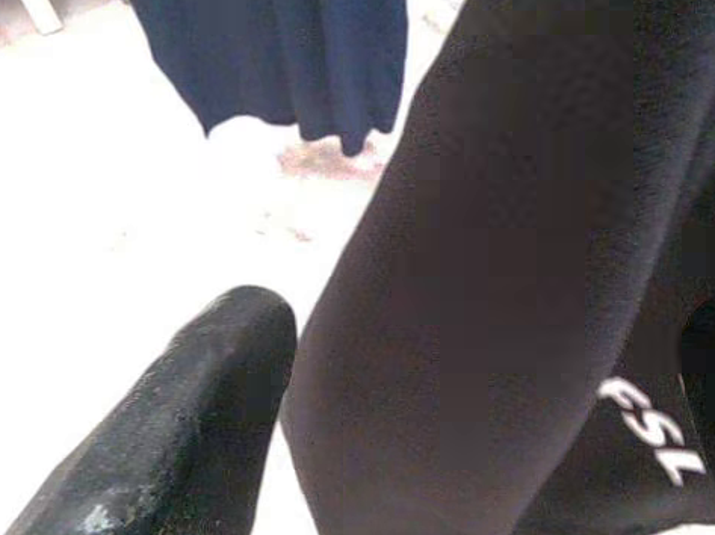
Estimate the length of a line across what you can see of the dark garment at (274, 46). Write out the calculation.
Actual span ~ 34.6 cm
Opposite edges: (151, 46), (405, 46)
Span in the image = 405 - 151 = 254 px
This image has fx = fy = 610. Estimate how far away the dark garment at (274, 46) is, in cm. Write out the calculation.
Distance = focal length * actual span / span in the image = 610 * 34.6 / 254 = 83.1 cm
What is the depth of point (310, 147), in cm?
101.9
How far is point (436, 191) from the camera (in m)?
0.099
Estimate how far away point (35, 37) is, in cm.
113.8
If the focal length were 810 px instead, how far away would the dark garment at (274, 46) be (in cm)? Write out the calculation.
Distance = focal length * actual span / span in the image = 810 * 34.6 / 254 = 110.3 cm
